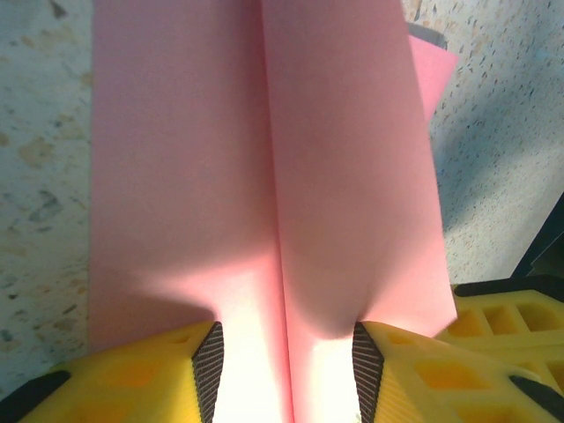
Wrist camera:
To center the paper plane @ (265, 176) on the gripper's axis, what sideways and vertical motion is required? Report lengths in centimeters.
0.5 to the left / 4.4 up
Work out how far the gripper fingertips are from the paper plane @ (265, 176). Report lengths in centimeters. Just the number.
4.5
